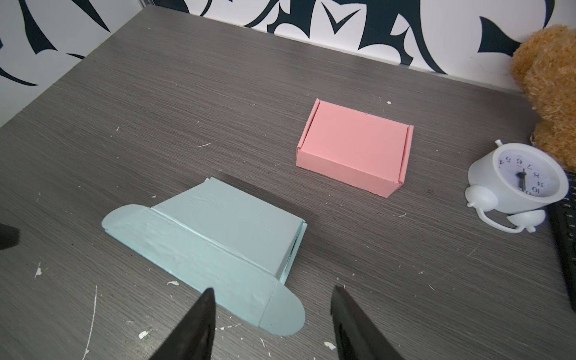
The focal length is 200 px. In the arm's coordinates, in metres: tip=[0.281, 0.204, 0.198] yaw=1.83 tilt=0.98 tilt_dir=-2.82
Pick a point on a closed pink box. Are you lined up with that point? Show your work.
Closed pink box: at (352, 146)
Where the gripper would land, going straight down: (286, 298)
Gap right in the image ~ 0.095 m
Gap up in the image ~ 0.188 m
Image right, in the arm's axes = (cos(yaw), sin(yaw)) = (cos(1.83), sin(1.83)) = (-0.256, 0.967)
Image up, in the arm's axes = (-sin(yaw), cos(yaw)) = (-0.967, -0.256)
Move = gap right * image right + gap up * image up = 0.095 * (-0.256, 0.967) + 0.188 * (-0.967, -0.256) = (-0.206, 0.044) m
New position = tip + move = (0.281, 0.204) + (-0.206, 0.044) = (0.075, 0.248) m
Distance to move = sqrt((-0.206)**2 + 0.044**2) = 0.211 m
Lined up (within 0.02 m)? 0.211 >= 0.02, so no
